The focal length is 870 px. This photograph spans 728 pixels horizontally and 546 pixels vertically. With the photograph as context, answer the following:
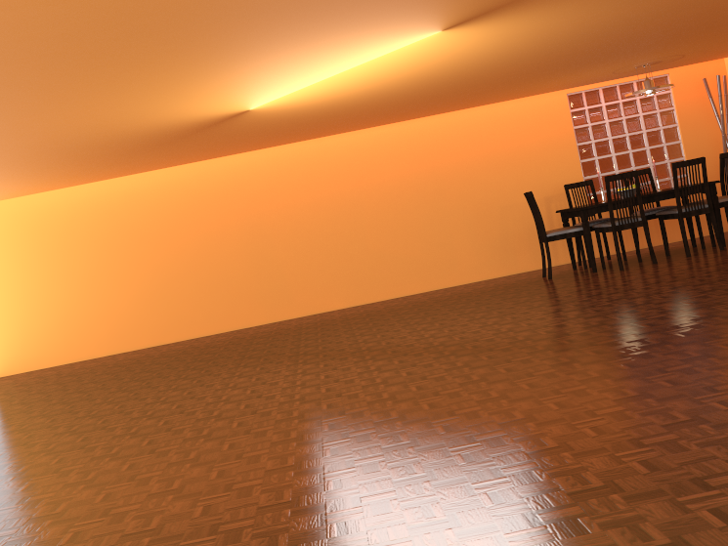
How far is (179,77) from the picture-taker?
437 centimetres

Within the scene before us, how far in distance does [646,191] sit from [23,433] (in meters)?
6.12

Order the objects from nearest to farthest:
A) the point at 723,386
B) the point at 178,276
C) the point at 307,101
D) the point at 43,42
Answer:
the point at 723,386 → the point at 43,42 → the point at 307,101 → the point at 178,276

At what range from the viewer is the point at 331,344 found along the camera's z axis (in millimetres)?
6217

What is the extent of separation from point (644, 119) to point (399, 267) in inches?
116

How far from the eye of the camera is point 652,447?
8.30ft

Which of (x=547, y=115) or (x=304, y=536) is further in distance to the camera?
(x=547, y=115)

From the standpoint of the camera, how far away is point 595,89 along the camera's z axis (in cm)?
895

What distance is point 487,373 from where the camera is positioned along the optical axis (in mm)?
4067

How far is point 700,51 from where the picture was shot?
7.65m

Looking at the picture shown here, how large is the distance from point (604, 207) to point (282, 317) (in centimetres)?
333

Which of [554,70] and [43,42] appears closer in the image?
[43,42]

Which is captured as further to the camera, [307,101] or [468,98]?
[468,98]

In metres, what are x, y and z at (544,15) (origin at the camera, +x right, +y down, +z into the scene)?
(0.98, -1.40, 4.69)

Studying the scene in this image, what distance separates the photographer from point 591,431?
281cm

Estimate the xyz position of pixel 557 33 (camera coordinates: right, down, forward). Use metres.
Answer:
(1.19, -1.48, 5.34)

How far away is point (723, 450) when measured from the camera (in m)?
2.39

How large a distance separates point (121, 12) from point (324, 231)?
19.0 ft

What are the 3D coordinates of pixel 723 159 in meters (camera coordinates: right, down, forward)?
(3.30, -1.05, 8.08)

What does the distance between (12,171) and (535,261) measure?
5143 millimetres

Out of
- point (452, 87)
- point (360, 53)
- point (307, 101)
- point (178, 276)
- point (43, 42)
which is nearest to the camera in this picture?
point (43, 42)

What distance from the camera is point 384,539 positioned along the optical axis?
2.20 meters

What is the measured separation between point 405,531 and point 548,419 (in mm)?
988
